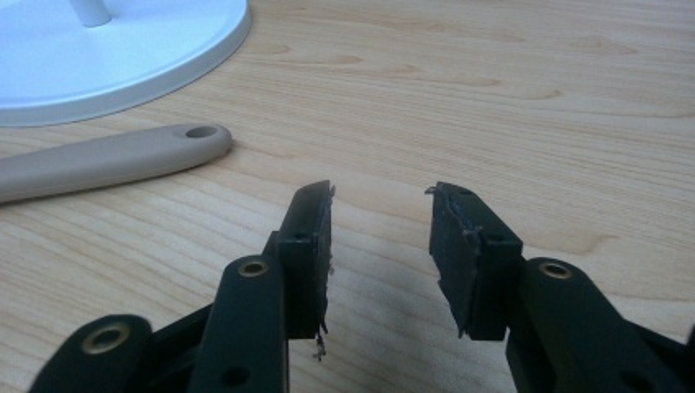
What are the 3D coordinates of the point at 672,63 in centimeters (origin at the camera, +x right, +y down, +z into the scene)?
(19.8, -8.1, 21.5)

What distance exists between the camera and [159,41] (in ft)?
0.749

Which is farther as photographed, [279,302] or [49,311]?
[49,311]

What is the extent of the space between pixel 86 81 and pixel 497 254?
0.234m

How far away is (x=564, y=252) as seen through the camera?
0.438ft

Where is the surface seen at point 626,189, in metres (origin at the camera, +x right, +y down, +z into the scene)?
(0.121, -0.003, 0.153)

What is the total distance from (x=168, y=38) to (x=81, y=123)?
7.9 cm

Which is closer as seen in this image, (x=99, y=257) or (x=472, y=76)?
(x=99, y=257)

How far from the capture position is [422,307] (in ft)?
0.399

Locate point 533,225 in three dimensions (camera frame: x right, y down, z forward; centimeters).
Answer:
(7.5, 1.2, 14.2)

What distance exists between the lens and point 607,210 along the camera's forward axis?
14.6 cm

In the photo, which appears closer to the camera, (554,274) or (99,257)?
(554,274)

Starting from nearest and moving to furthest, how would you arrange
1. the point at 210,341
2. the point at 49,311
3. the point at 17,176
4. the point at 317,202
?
the point at 210,341, the point at 317,202, the point at 49,311, the point at 17,176

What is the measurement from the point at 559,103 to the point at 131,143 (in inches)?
8.50

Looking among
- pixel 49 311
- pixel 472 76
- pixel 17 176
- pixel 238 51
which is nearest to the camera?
pixel 49 311

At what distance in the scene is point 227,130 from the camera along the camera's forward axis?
0.551ft

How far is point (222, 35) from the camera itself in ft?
0.753

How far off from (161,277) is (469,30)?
0.802 feet

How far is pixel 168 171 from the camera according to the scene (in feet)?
0.525

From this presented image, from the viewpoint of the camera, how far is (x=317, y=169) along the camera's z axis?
0.165 m

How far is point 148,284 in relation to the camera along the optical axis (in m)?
0.130

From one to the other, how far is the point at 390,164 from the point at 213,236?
0.083 metres

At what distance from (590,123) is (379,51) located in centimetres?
13.0
